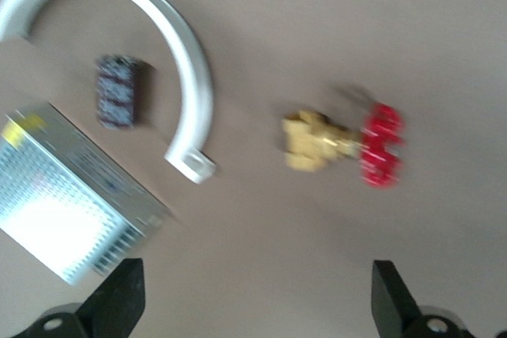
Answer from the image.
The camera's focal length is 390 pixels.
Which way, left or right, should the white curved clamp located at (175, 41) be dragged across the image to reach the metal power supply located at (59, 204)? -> Left.
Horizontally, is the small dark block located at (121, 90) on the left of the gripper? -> Yes.
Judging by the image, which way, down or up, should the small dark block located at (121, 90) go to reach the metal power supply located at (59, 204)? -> Down.
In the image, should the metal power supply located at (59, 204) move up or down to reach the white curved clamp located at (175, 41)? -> Up.
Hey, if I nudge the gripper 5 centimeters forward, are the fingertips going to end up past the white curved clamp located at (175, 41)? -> No.
